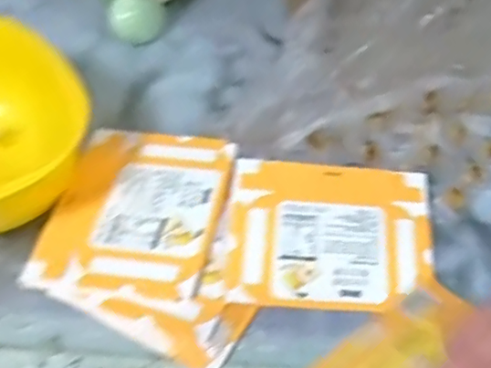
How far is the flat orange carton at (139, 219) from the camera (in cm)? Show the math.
Endpoints: (20, 281), (234, 146)
Actual size ≈ 21.7 cm
Apparent size = √((234 - 20)² + (281 - 146)²) = 253 px
Focal length ≈ 570 px
Distance from the camera = focal length · actual size / apparent size = 570 · 21.7 / 253 = 48.9 cm
